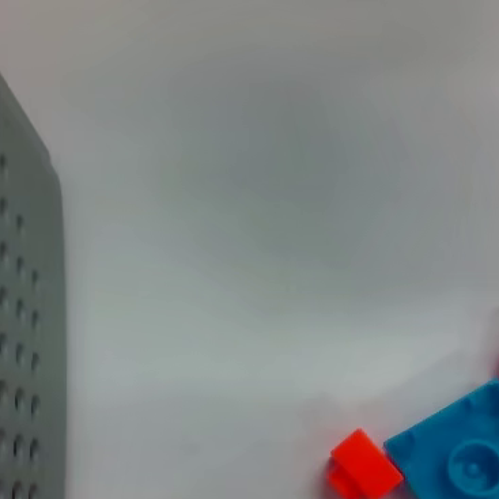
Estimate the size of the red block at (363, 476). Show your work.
Actual span ~ 1.5 cm
Endpoints: (338, 446), (380, 496)
Span in pixels = sqrt((380 - 338)**2 + (496 - 446)**2) = 65 px
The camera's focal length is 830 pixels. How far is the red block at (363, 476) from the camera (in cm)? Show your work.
Distance from the camera = focal length * actual span / span in pixels = 830 * 1.5 / 65 = 19.2 cm
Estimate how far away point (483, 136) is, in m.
0.227
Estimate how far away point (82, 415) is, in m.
0.229
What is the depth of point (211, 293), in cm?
23.1
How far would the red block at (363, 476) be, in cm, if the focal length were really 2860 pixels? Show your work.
Distance from the camera = focal length * actual span / span in pixels = 2860 * 1.5 / 65 = 66.0 cm
